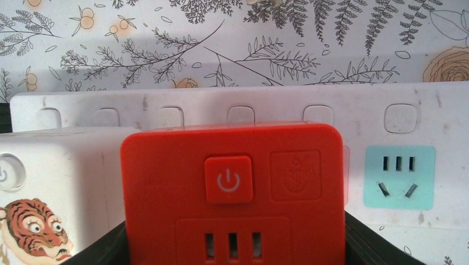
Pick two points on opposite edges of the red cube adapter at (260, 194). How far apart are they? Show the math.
Real size ~ 6.0 cm
Edges: (124, 198), (342, 193)
Apparent size = sqrt((342 - 124)**2 + (198 - 193)**2) = 218 px
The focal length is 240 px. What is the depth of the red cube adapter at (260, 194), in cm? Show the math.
Depth = focal length * real size / apparent size = 240 * 6.0 / 218 = 6.6 cm
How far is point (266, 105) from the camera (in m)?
0.132
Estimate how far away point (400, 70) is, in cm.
14.7
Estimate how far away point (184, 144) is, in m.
0.064
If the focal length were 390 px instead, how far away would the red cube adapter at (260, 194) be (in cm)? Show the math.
Depth = focal length * real size / apparent size = 390 * 6.0 / 218 = 10.7 cm
